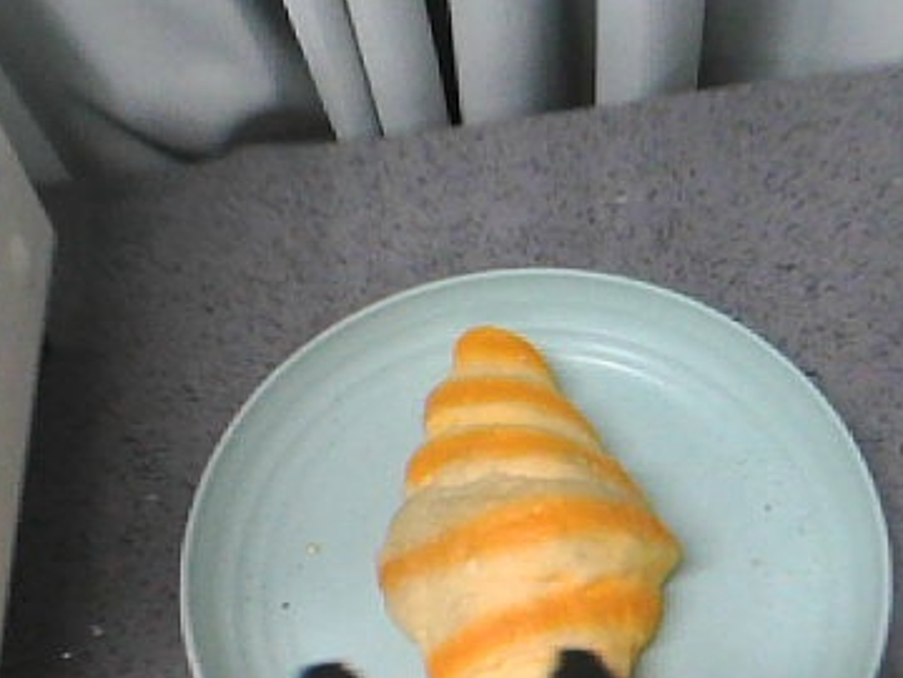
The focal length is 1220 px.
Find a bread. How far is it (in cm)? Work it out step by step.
Pixel: (528, 553)
Edges: (413, 638), (641, 492)
Apparent size = sqrt((641 - 413)^2 + (638 - 492)^2) = 271 px
Physical size: about 7.5 cm
Distance from the camera = focal length * physical size / apparent size = 1220 * 7.5 / 271 = 33.8 cm
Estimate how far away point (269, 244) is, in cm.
46.6
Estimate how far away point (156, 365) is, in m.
0.435
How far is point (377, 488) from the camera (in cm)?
38.9
